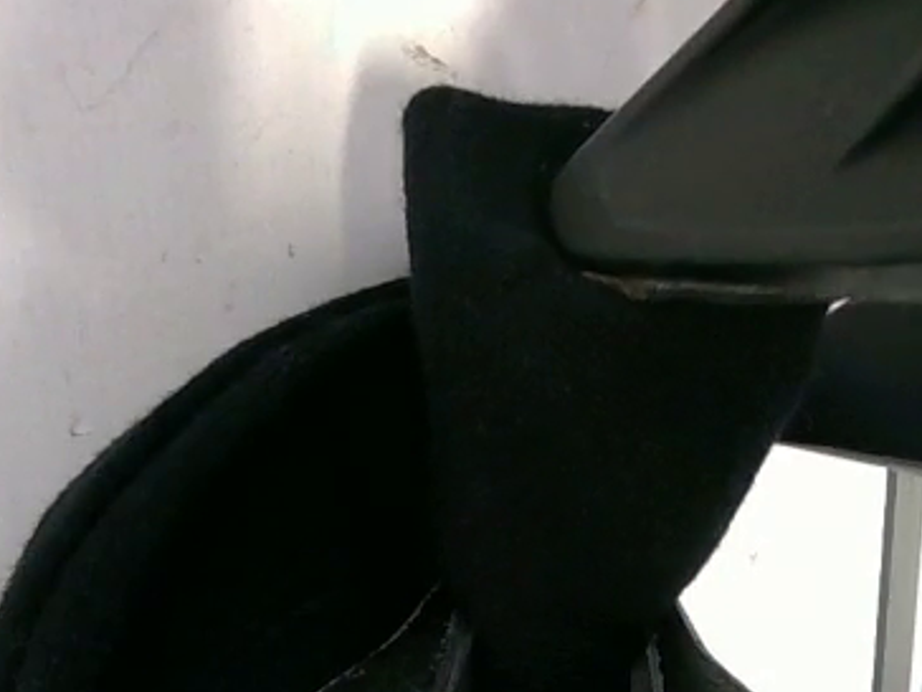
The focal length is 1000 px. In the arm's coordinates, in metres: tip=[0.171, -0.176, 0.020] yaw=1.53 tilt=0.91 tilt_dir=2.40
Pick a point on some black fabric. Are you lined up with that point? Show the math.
Black fabric: at (604, 422)
Spot straight below the gripper: (506, 561)
Error right in the picture ≈ -0.017 m (measured in the arm's xy plane; from this camera angle, the point appears right of the landing spot)
Error up in the picture ≈ 0.032 m
Picture right, in the arm's axes = (cos(yaw), sin(yaw)) = (cos(1.53), sin(1.53)) = (0.041, 0.999)
Picture up, in the arm's axes = (-sin(yaw), cos(yaw)) = (-0.999, 0.041)
Move = error right × picture right + error up × picture up = -0.017 × (0.041, 0.999) + 0.032 × (-0.999, 0.041) = (-0.033, -0.016) m
Target = tip + move = (0.171, -0.176) + (-0.033, -0.016) = (0.138, -0.192) m
Distance to move = √((-0.033)² + (-0.016)²) = 0.037 m
Lined up (within 0.02 m)? 0.037 ≥ 0.02, so no
